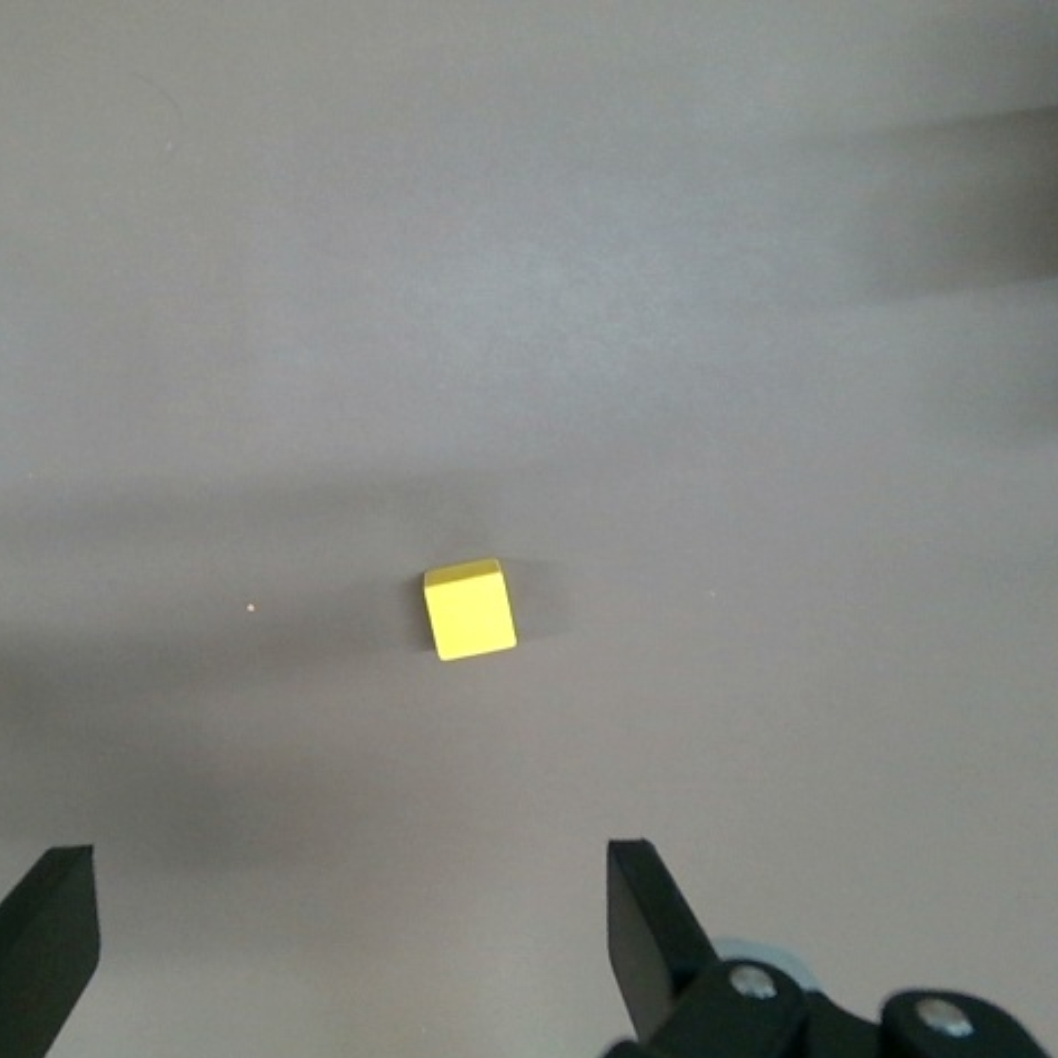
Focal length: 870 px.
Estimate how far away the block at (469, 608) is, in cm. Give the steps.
Physical size ≈ 4.9 cm
Endpoints: (431, 617), (508, 601)
Apparent size = √((508 - 431)² + (617 - 601)²) = 79 px
Distance = focal length × physical size / apparent size = 870 × 4.9 / 79 = 54.0 cm
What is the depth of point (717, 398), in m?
0.558
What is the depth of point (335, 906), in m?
0.636
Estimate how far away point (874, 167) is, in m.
0.528
